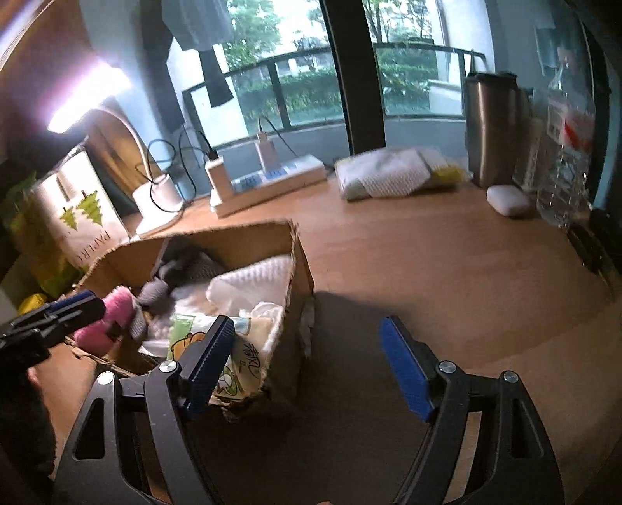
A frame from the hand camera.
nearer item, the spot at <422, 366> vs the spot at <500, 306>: spot at <422, 366>
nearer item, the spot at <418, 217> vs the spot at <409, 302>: spot at <409, 302>
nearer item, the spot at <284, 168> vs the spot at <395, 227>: spot at <395, 227>
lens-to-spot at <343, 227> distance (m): 0.268
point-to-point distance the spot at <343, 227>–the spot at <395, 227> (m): 0.058
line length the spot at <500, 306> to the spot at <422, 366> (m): 0.138
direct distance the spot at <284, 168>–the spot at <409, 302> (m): 0.298
